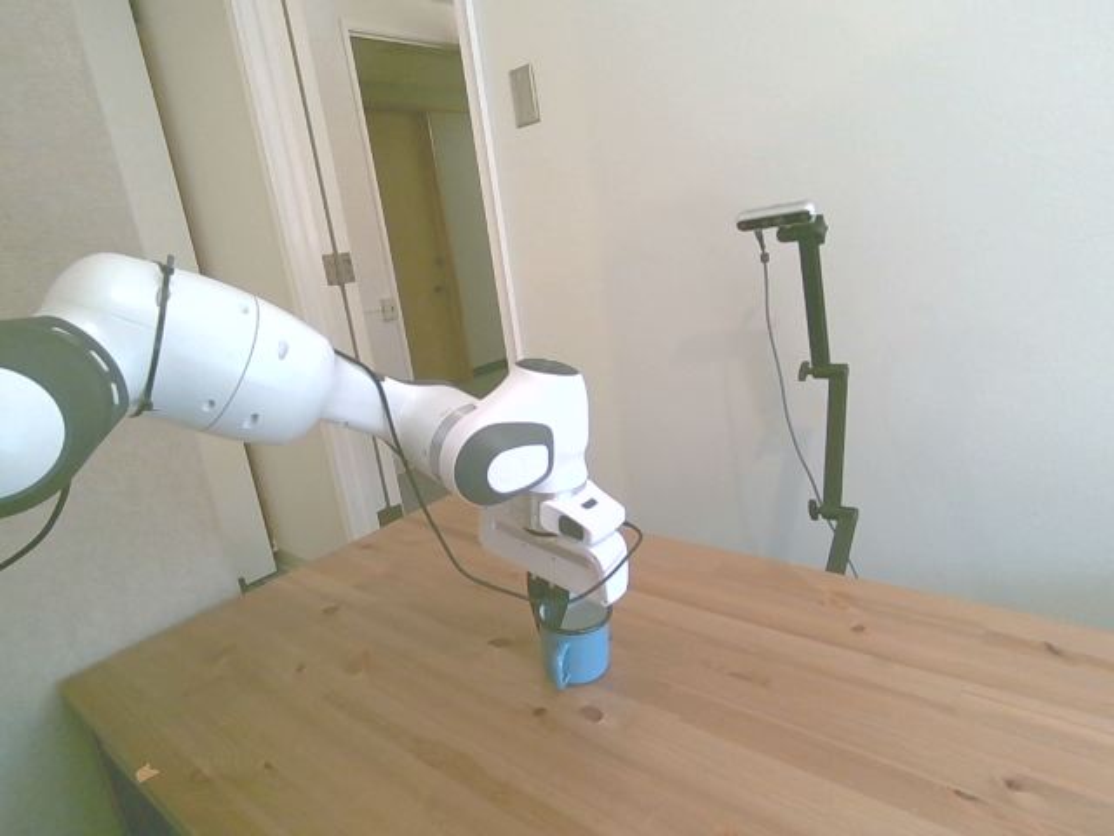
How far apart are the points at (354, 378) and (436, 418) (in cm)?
8.7
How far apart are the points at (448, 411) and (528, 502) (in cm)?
13.3
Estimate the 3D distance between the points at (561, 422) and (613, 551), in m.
0.149
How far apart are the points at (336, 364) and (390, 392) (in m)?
0.151
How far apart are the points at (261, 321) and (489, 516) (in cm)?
40.2
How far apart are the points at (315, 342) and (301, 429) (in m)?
0.067
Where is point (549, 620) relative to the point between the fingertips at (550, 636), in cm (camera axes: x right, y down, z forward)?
-0.2, -2.6, -2.4
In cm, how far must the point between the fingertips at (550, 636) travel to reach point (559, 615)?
4.0
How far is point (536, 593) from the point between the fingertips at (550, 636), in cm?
6.6
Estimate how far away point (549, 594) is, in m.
0.805
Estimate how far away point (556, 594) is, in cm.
79.7
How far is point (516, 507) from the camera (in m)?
0.750
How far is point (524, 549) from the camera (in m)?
0.799
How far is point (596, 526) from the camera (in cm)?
70.9
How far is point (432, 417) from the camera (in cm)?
68.8
